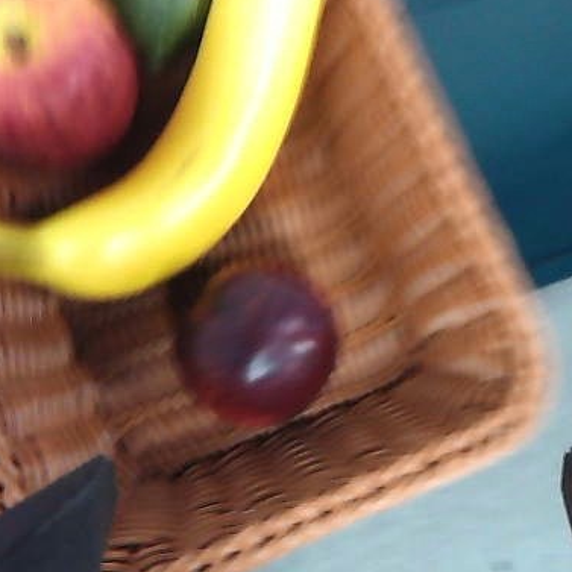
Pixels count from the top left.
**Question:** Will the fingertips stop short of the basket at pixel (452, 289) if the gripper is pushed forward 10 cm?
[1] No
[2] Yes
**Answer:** 2

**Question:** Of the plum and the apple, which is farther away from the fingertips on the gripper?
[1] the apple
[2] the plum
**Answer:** 1

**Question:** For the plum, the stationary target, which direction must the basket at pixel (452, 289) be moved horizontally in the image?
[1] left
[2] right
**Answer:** 1

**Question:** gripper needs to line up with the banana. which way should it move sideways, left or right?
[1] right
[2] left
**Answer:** 2

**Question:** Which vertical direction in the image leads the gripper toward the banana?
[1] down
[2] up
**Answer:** 2

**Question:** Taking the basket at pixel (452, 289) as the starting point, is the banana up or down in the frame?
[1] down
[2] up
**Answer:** 2

